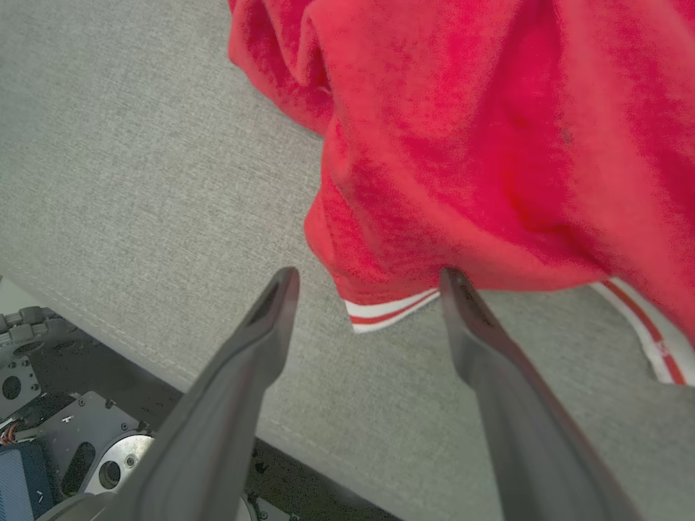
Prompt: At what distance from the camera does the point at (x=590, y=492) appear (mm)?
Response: It's roughly 51 mm from the lens.

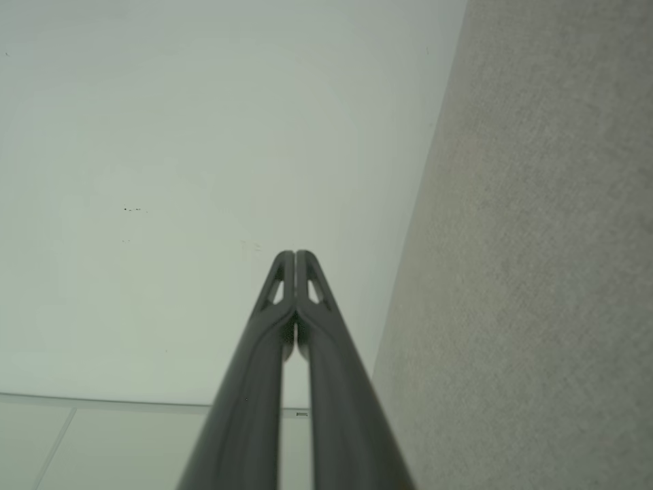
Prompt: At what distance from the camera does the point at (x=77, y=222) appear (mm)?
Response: It's roughly 616 mm from the lens.

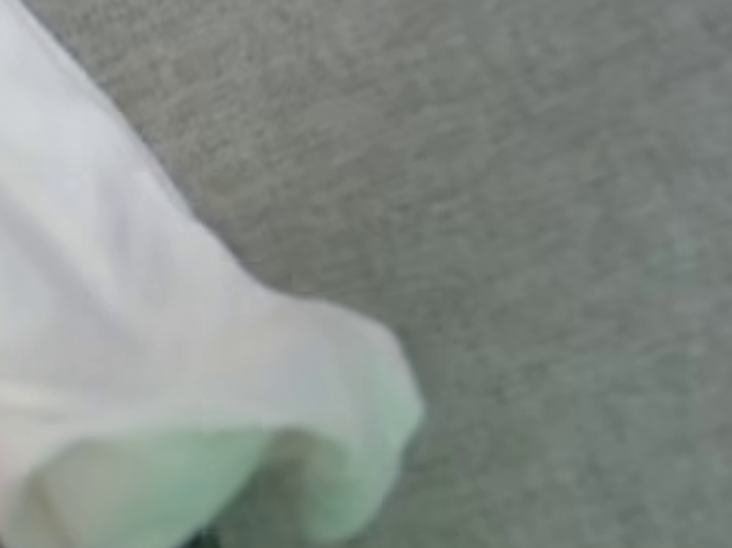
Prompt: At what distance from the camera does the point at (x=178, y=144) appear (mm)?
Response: It's roughly 108 mm from the lens.

